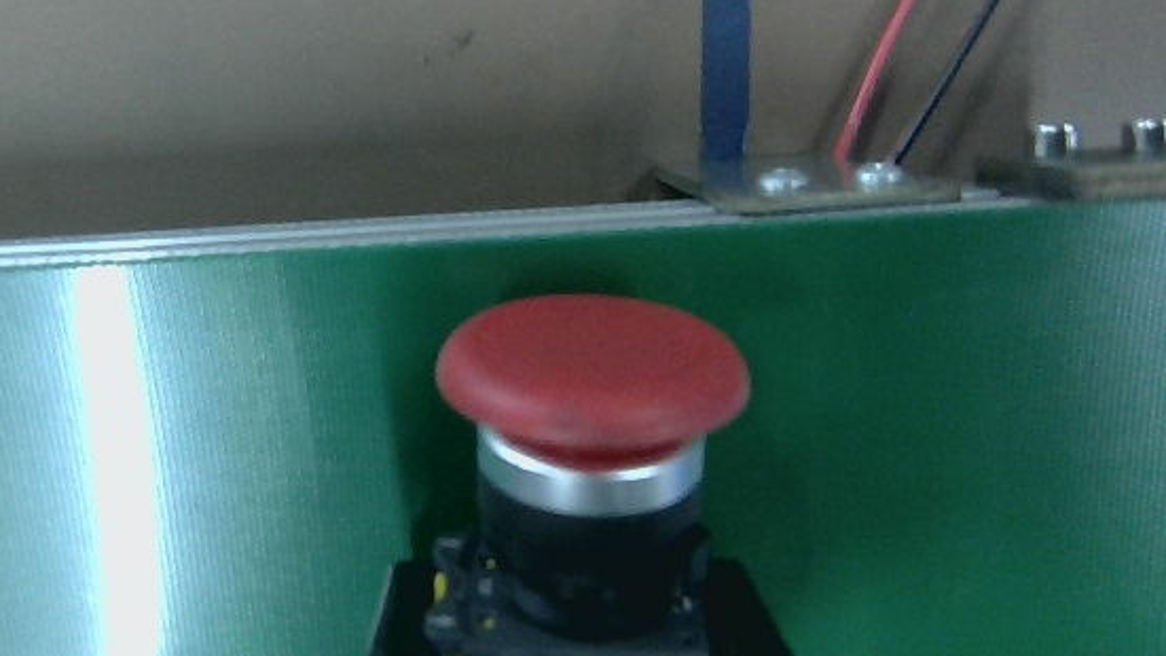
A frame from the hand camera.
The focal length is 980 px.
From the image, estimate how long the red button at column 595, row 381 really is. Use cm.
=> about 4.1 cm
